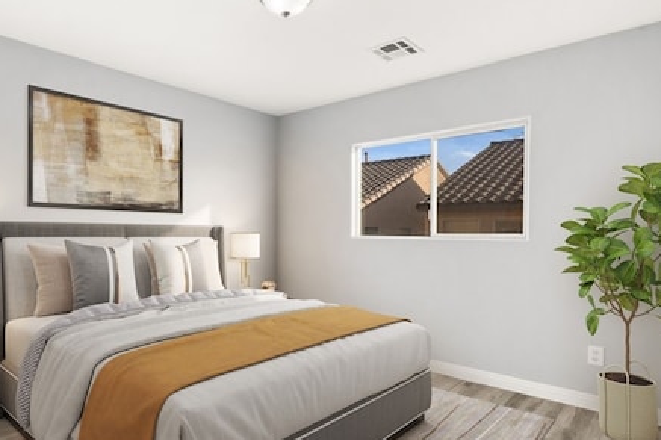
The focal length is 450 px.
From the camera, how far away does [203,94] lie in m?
4.47

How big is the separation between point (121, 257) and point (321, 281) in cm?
231

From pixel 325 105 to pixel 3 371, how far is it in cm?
377

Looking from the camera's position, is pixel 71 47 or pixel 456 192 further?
pixel 456 192

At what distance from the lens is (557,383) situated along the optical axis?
3.48 metres

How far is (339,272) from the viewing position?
4746 millimetres

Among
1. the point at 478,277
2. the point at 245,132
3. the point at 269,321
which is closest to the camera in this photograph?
the point at 269,321

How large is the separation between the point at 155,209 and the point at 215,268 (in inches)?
31.3

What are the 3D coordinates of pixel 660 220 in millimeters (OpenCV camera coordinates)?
(1874, 7, 2787)

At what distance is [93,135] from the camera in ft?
11.5

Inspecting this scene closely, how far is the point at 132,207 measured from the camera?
3771 millimetres

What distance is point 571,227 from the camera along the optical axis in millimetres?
3023

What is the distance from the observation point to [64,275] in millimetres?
2879

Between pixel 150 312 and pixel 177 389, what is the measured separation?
50.7 inches

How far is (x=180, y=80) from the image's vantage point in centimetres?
406

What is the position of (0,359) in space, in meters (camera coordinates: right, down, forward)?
(-2.19, 0.92, 2.72)

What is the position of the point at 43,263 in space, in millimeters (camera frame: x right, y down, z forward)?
(-1956, 299, 2845)

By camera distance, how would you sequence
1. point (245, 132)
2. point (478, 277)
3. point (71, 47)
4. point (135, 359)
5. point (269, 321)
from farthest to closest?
point (245, 132) → point (478, 277) → point (71, 47) → point (269, 321) → point (135, 359)

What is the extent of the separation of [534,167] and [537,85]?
2.04 feet

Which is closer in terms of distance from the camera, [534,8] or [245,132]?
[534,8]

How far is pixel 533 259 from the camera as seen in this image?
11.9ft

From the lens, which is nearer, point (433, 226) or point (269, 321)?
point (269, 321)

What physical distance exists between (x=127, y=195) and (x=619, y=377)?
3.88 metres
